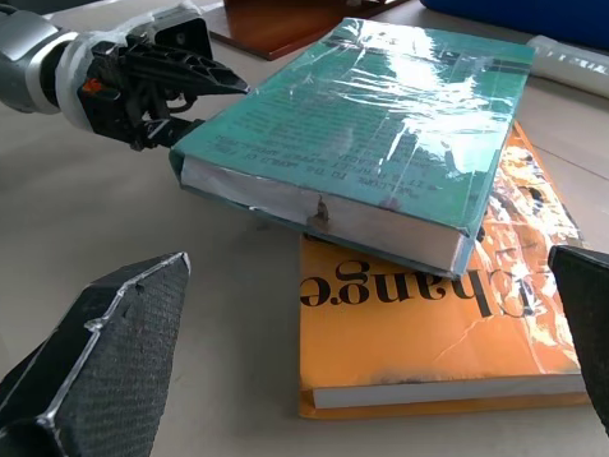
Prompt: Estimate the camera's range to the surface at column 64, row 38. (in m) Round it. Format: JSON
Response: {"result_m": 0.32}

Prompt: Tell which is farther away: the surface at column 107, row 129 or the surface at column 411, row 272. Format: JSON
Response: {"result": "surface at column 107, row 129"}

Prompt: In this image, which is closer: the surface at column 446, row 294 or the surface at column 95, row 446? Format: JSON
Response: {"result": "surface at column 95, row 446"}

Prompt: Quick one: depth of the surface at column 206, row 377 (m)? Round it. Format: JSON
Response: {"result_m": 0.24}

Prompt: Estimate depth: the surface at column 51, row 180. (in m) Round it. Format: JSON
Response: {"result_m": 0.36}

